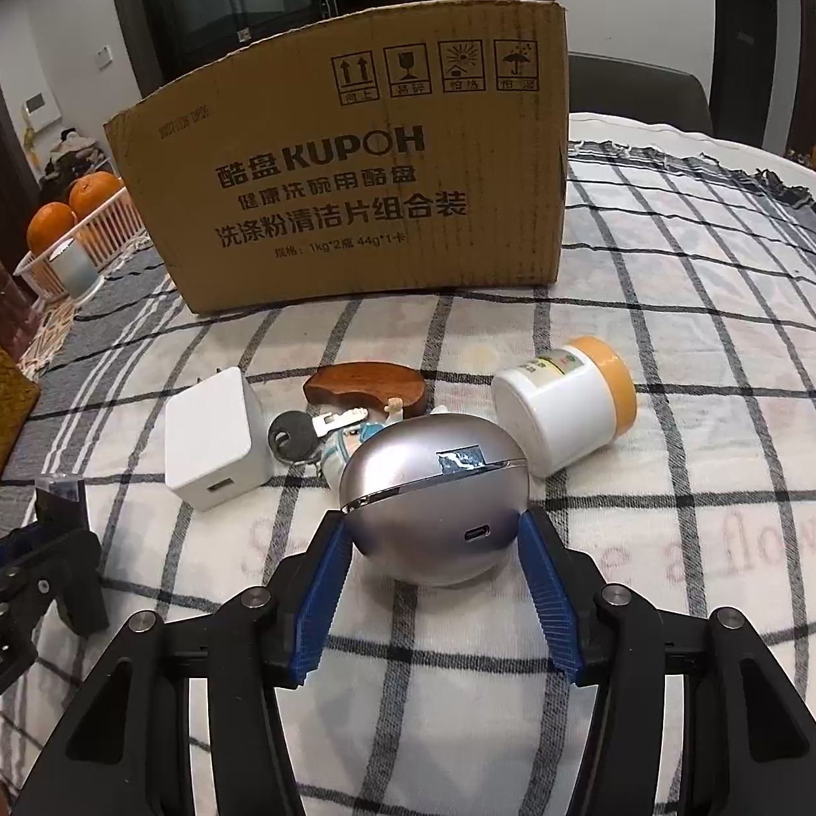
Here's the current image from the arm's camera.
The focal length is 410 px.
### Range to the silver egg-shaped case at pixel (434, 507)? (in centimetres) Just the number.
9.8

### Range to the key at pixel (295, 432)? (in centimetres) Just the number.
16.3

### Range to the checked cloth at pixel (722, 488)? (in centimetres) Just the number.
13.2

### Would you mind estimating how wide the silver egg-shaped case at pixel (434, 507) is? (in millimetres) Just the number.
52

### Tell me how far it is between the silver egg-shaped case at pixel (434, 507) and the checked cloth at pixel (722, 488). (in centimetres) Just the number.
12.2

